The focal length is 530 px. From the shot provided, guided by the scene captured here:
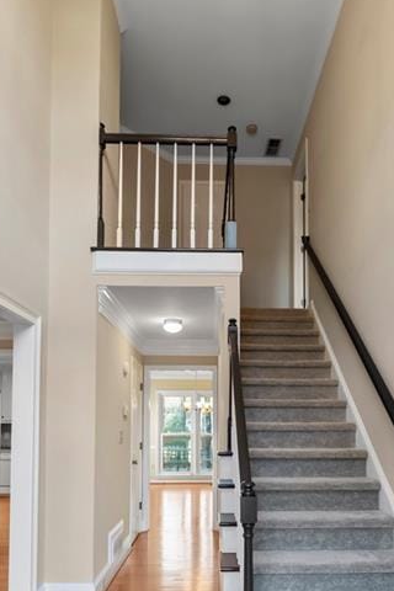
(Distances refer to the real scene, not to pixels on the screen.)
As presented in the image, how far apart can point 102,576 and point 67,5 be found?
453 centimetres

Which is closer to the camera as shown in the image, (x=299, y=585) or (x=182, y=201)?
(x=299, y=585)

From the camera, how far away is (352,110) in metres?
4.49

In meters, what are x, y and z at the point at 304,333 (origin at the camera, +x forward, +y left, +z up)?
(5.43, -1.11, -0.39)

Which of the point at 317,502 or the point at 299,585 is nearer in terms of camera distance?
the point at 299,585

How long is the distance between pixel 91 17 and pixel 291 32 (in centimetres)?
211

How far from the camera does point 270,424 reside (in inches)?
151

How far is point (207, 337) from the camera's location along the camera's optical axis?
662 centimetres

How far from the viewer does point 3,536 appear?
6.48 meters

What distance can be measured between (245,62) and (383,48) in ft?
8.58

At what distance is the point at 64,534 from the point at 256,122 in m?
5.58

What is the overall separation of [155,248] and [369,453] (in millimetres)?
2227

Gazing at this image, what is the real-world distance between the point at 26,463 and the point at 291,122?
5.48 m

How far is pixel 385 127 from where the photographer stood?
3588 millimetres

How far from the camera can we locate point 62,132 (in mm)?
4336

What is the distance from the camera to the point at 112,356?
4.82 meters

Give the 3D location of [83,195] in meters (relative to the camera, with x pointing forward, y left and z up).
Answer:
(4.27, 0.88, 0.77)

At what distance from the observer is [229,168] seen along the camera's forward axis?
14.0 feet

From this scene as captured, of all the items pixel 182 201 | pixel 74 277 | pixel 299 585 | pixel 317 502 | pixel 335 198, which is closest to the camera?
pixel 299 585

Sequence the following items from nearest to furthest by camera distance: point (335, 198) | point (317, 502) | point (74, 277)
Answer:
point (317, 502) → point (74, 277) → point (335, 198)

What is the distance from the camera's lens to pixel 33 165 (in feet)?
12.8

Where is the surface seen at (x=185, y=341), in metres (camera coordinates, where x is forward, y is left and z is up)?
(6.73, 0.15, -0.60)

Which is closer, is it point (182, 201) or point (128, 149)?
point (128, 149)
